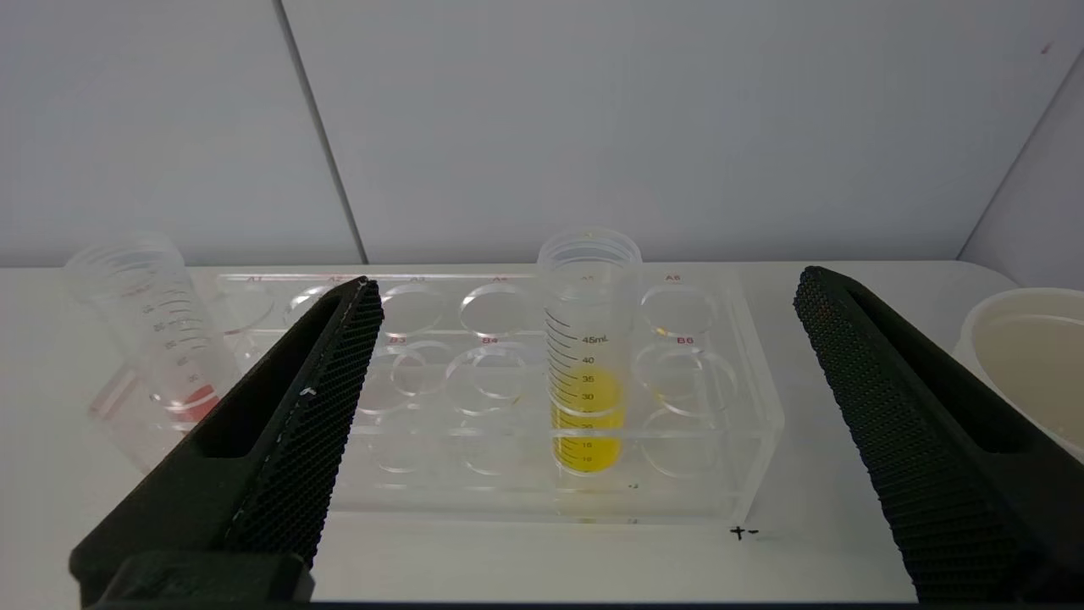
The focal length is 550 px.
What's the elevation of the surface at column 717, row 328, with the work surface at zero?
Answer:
7.1 centimetres.
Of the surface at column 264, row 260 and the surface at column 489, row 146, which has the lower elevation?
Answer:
The surface at column 264, row 260.
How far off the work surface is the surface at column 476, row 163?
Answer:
6.6 centimetres.
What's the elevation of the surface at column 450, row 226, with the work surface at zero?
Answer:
2.2 centimetres.
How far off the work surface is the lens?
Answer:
22.2 centimetres.
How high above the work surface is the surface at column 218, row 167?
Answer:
6.9 centimetres.
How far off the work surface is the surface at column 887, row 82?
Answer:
10.6 centimetres.
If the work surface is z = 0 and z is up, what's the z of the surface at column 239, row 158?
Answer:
7.4 centimetres.
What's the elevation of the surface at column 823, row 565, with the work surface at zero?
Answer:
0.0 centimetres.
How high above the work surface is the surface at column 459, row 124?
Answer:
9.0 centimetres.
